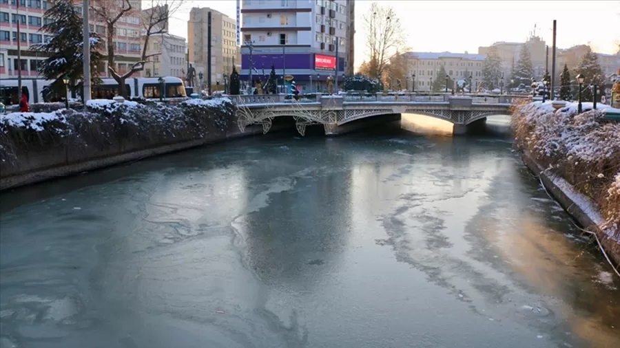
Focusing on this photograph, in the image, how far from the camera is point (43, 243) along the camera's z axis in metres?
16.2

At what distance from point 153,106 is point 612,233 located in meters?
26.1

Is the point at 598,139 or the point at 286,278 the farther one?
the point at 598,139

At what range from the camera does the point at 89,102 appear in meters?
29.8

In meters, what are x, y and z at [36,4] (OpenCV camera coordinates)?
(-27.04, -16.77, 62.19)

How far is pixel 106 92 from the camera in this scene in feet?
140

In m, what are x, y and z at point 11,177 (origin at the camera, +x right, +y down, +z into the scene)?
(-10.92, 0.11, 23.03)

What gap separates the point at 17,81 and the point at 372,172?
2180 cm

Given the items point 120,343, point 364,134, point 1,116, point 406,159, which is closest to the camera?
point 120,343

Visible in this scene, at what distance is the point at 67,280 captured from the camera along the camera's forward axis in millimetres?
13367

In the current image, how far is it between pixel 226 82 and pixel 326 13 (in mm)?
21834

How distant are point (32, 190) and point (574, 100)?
38875mm

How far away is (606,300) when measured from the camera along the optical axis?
40.8ft

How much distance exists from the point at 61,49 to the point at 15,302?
2697cm

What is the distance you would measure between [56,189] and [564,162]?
59.7ft

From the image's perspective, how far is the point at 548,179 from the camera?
23.2 metres

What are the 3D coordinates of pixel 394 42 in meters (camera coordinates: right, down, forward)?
(10.34, -16.07, 77.12)

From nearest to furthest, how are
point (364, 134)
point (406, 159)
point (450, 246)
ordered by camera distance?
1. point (450, 246)
2. point (406, 159)
3. point (364, 134)

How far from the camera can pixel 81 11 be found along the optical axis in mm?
38812

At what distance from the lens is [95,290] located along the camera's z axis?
12820 mm

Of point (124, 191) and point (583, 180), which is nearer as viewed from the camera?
point (583, 180)

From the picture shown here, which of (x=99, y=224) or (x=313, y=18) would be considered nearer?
(x=99, y=224)

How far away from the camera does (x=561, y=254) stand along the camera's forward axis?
15547 millimetres
